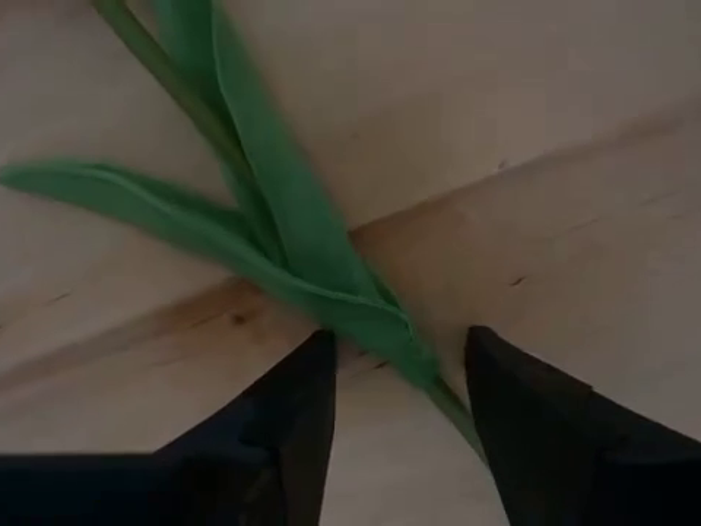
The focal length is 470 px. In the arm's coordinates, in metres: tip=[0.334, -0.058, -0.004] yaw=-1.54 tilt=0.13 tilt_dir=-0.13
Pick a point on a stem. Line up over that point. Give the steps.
Stem: pixel (387, 325)
Going straight down, the gripper lands at: (404, 349)
Error right in the image ~ -0.004 m
Error up in the image ~ 0.007 m
Image right, in the arm's axes = (cos(yaw), sin(yaw)) = (cos(-1.54), sin(-1.54)) = (0.031, -1.000)
Image up, in the arm's axes = (-sin(yaw), cos(yaw)) = (1.000, 0.031)
Move = error right * image right + error up * image up = -0.004 * (0.031, -1.000) + 0.007 * (1.000, 0.031) = (0.007, 0.004) m
Goal = tip + move = (0.334, -0.058) + (0.007, 0.004) = (0.341, -0.054) m
Length of the move = sqrt(0.007**2 + 0.004**2) = 0.008 m
Lined up to begin with (within 0.02 m)? 0.008 < 0.02, so yes
